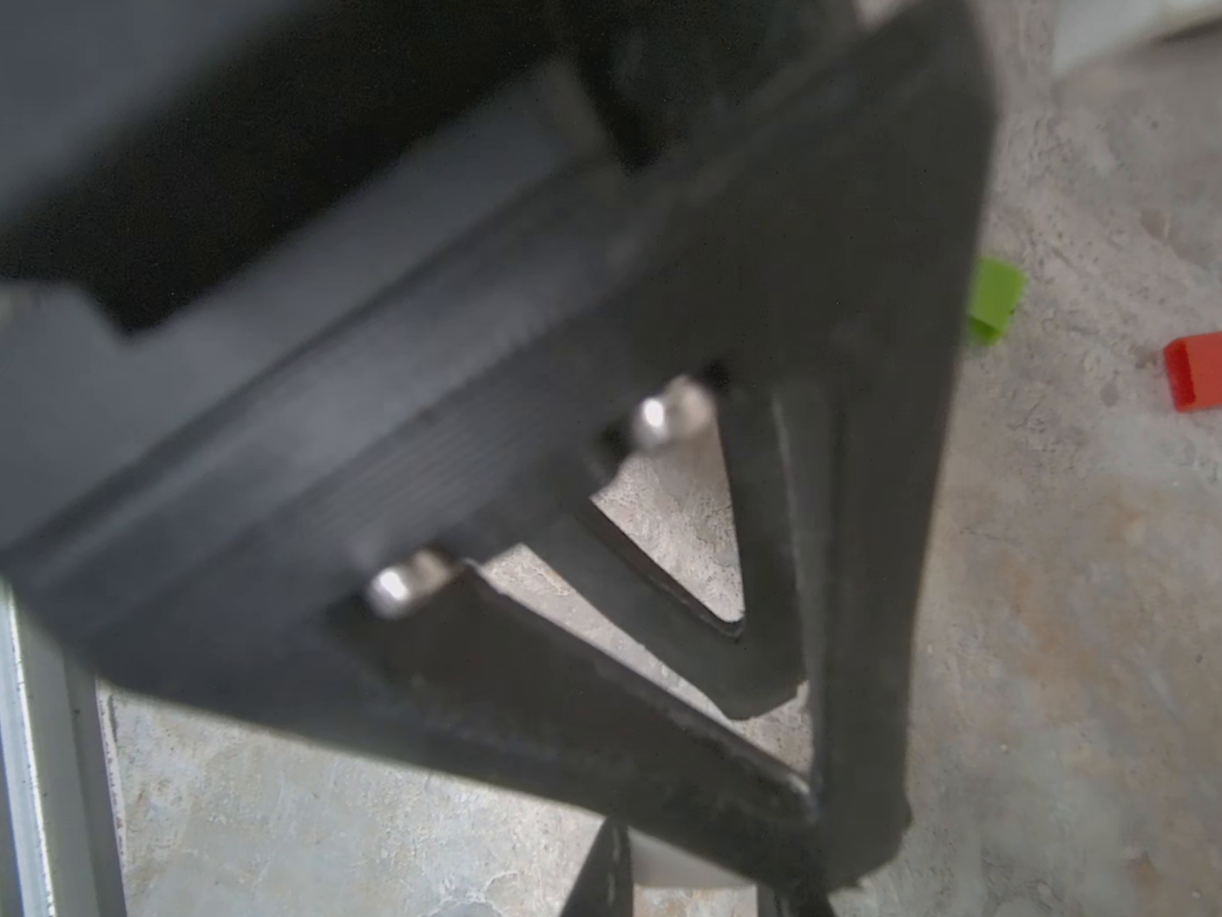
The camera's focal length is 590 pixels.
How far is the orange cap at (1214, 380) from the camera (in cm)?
14.2
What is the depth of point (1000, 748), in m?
0.148
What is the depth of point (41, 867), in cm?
16.1
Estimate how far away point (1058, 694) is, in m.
0.149
